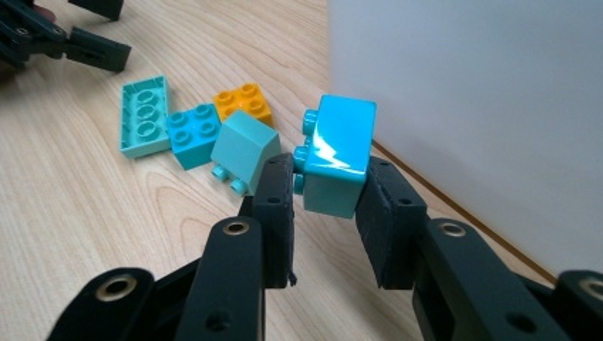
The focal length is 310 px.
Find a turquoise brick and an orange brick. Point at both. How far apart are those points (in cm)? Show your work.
Turquoise brick: at (336, 157), depth ≈ 9.5 cm
Orange brick: at (245, 101), depth ≈ 19.9 cm
Offset across the image ≈ 6.2 cm
Depth offset = 19.9 - 9.5 = 10.4 cm
Total distance = √(offset across the image² + depth offset²) = √(6.2² + 10.4²) = 12.1 cm
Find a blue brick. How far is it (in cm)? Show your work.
Position in the image: (195, 135)
Opposite edges: (187, 110), (204, 162)
Apparent size = √((204 - 187)² + (162 - 110)²) = 55 px
Physical size ≈ 3.6 cm
Depth = focal length · physical size / apparent size = 310 · 3.6 / 55 = 20.3 cm
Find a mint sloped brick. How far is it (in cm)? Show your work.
Position in the image: (243, 148)
Opposite edges: (229, 172), (262, 122)
Apparent size = √((262 - 229)² + (172 - 122)²) = 60 px
Physical size ≈ 3.4 cm
Depth = focal length · physical size / apparent size = 310 · 3.4 / 60 = 17.6 cm
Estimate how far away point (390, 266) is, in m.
0.079
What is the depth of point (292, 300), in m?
0.150
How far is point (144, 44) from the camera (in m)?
0.274
